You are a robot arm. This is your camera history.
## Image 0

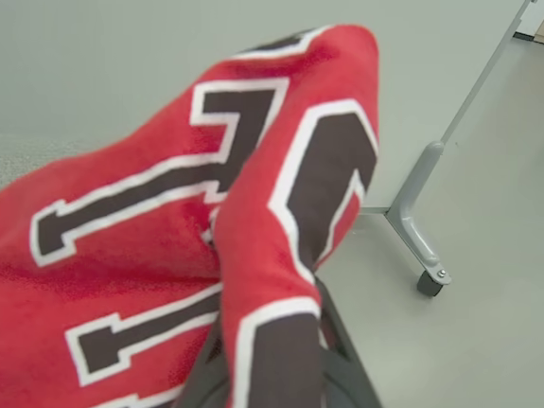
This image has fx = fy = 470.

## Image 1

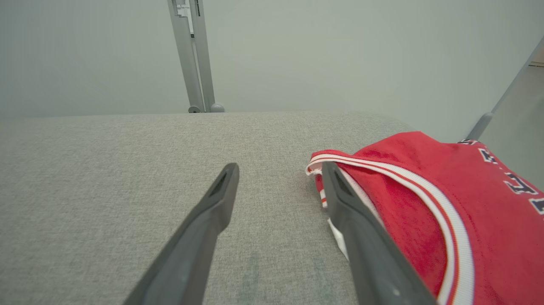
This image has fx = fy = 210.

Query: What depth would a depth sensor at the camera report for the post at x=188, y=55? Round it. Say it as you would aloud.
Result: Twenty-one inches.
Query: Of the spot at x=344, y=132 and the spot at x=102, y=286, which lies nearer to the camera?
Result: The spot at x=102, y=286.
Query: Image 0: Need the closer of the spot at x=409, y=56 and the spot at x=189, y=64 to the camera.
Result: The spot at x=189, y=64.
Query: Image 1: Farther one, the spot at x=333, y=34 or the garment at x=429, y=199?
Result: The spot at x=333, y=34.
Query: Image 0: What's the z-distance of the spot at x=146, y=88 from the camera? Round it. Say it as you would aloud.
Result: Twenty-five inches.
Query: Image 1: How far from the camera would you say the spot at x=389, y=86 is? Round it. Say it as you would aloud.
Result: Twenty-four inches.
